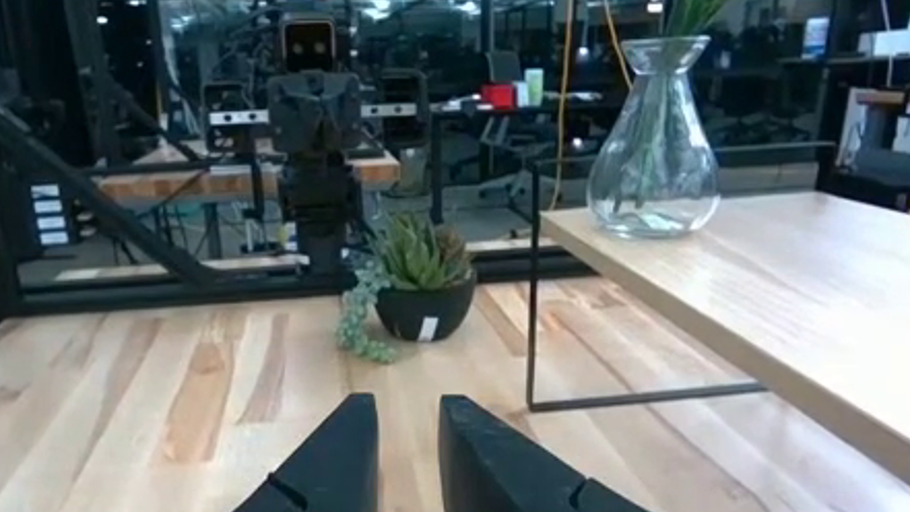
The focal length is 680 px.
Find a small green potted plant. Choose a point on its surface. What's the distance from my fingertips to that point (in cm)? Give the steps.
Where the fingertips would meet: at (424, 430), depth ≈ 10.9 cm
Small green potted plant: at (417, 277), depth ≈ 57.5 cm
Ahead = object depth - fingertip depth = 57.5 - 10.9 = 46.6 cm
Right of the fingertips ≈ 4.0 cm
Down from the fingertips ≈ -5.0 cm
Total distance = √(ahead² + right² + down²) = √(46.6² + 4.0² + (-5.0)²) = 47.0 cm
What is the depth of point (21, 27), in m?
3.36
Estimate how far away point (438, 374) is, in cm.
55.1
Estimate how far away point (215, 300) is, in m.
0.75
